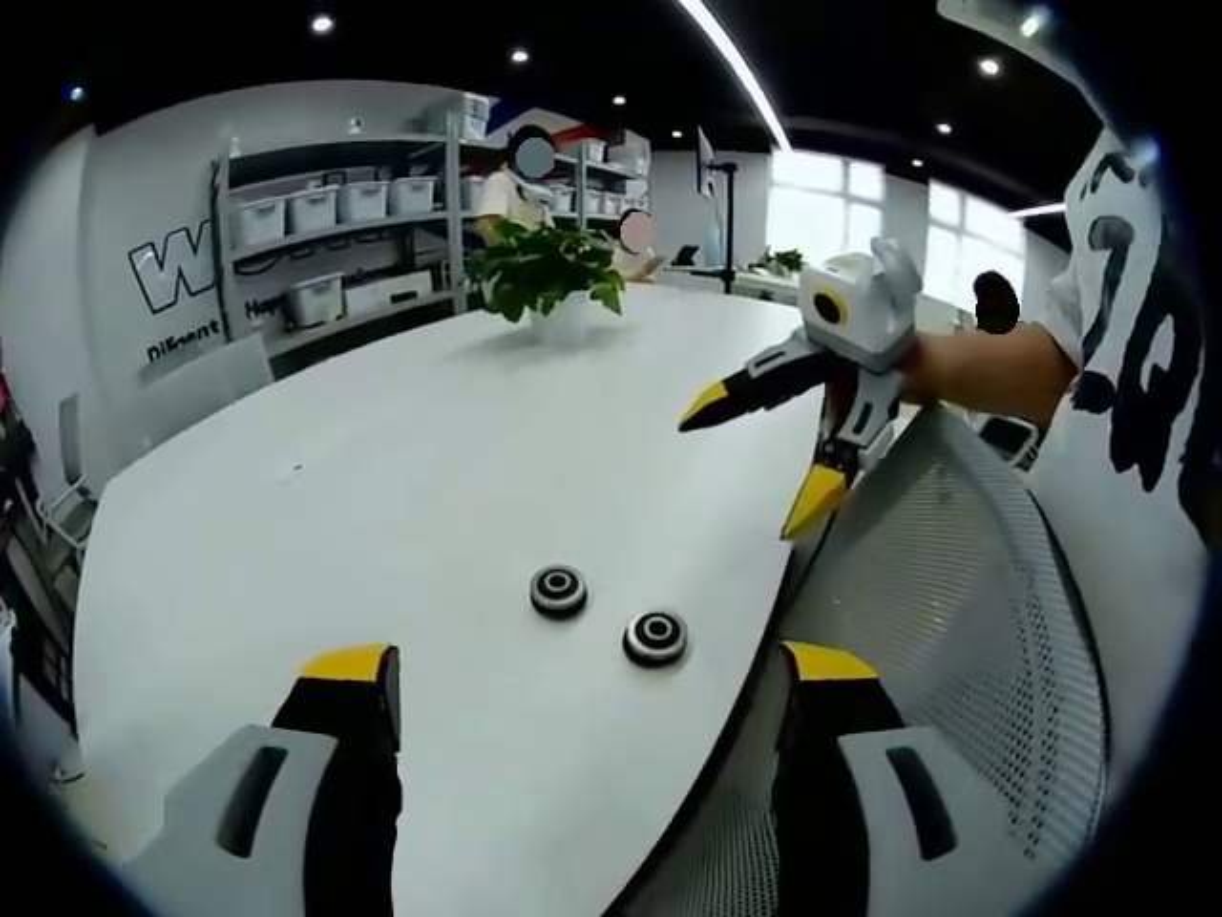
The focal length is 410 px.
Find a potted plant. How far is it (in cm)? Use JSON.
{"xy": [545, 272], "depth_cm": 79.7}
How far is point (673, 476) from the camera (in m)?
0.45
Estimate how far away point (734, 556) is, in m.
0.34
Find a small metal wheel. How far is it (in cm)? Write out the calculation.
Location: (558, 587)
Edge pixels: (531, 592), (587, 592)
Size in pixels = 587 - 531 = 56 px
Real size: about 4.1 cm
Distance from the camera = focal length * real size / size in pixels = 410 * 4.1 / 56 = 30.0 cm
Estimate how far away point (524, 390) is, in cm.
66.6
